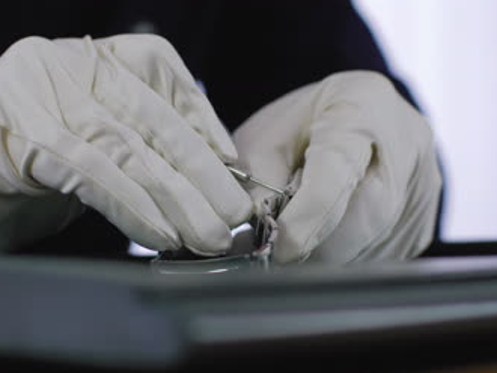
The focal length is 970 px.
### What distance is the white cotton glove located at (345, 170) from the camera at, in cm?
45.0

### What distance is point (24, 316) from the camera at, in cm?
26.4

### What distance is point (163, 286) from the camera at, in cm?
24.6

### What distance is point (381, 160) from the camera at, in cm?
47.9

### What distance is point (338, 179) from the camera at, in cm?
44.4

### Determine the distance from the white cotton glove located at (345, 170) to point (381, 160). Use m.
0.036

